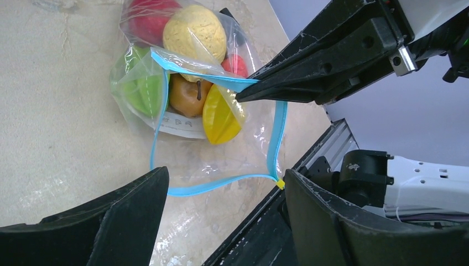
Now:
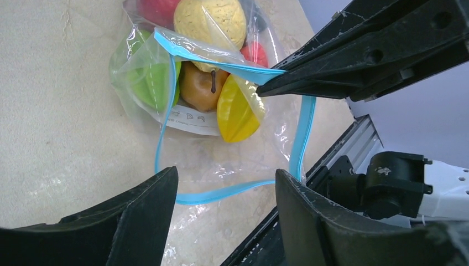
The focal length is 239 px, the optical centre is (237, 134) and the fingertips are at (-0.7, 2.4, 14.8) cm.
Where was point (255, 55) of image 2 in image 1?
[235, 66]
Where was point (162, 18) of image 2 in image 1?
[154, 37]
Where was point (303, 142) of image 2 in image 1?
[278, 141]
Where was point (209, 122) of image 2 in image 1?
[196, 127]
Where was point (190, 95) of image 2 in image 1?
[178, 102]
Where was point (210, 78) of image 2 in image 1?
[196, 87]
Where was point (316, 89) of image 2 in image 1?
[285, 95]
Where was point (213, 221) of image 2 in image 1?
[202, 217]
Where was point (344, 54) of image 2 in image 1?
[303, 66]
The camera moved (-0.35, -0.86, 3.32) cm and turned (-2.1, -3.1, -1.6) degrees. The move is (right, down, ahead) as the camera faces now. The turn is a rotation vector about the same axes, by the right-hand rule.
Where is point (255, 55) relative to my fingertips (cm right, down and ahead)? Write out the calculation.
Same point in image 1: (235, 66)
Lens distortion: small
With the camera's turn undone = (235, 66) rotated by (2.1, 3.1, 1.6) degrees = (250, 56)
Shift in x = 250 - 255 = -5 px, too small to triangulate
Estimated depth ~ 28.0 cm
Right of the camera = (x - centre x) * depth / focal length = (255 - 237) * 28.0 / 239 = 2.1 cm
Down from the camera = (y - centre y) * depth / focal length = (55 - 134) * 28.0 / 239 = -9.3 cm
From the fingertips = (right, down, depth) - fingertips = (2.1, -9.3, 28.0) - (-0.7, 2.4, 14.8) = (2.8, -11.7, 13.2) cm
If I closed now, would that point be between the fingertips? no
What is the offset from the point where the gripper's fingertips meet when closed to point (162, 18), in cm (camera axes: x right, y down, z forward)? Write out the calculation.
Same point in image 1: (154, 37)
Lens distortion: small
With the camera's turn undone = (154, 37) rotated by (2.1, 3.1, 1.6) degrees = (170, 26)
Shift in x = 170 - 162 = 8 px, too small to triangulate
Estimated depth ~ 24.1 cm
Right of the camera = (x - centre x) * depth / focal length = (162 - 237) * 24.1 / 239 = -7.6 cm
Down from the camera = (y - centre y) * depth / focal length = (18 - 134) * 24.1 / 239 = -11.7 cm
From the fingertips = (right, down, depth) - fingertips = (-7.6, -11.7, 24.1) - (-0.7, 2.4, 14.8) = (-6.9, -14.1, 9.3) cm
If I closed now, would that point be between the fingertips? no
